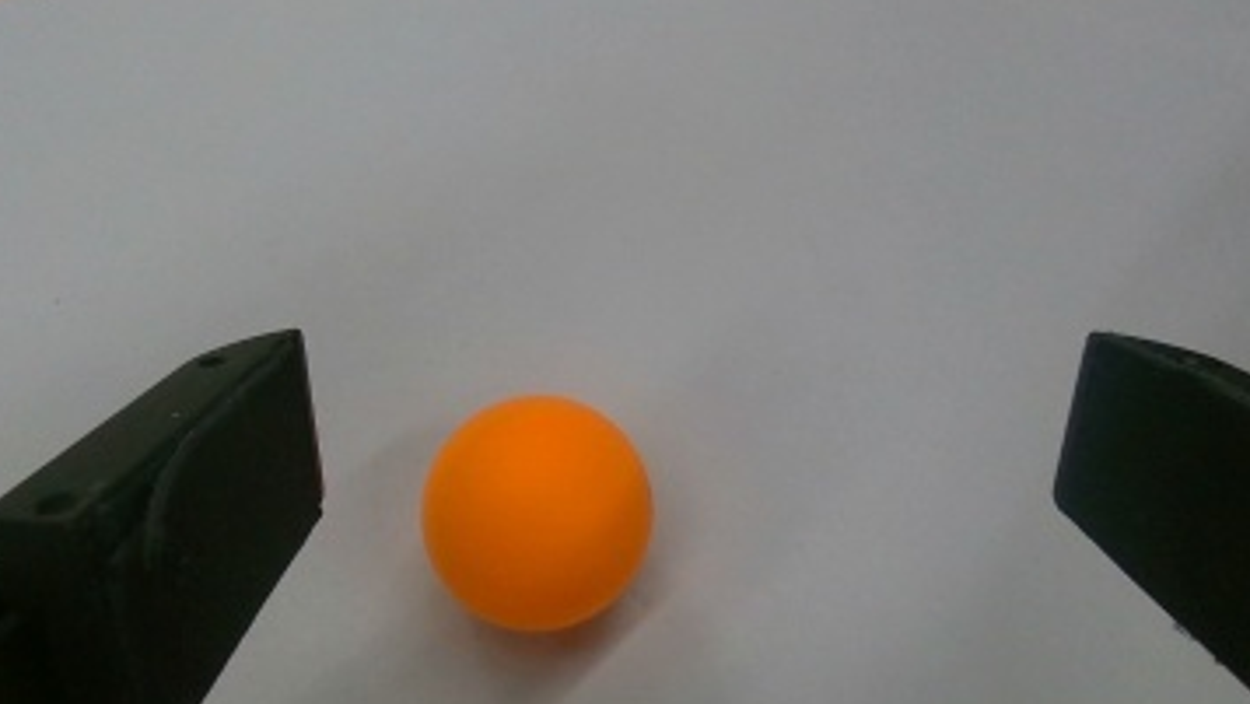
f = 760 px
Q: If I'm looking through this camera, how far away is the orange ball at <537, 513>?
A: approximately 121 millimetres
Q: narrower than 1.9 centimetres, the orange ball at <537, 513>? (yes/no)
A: no
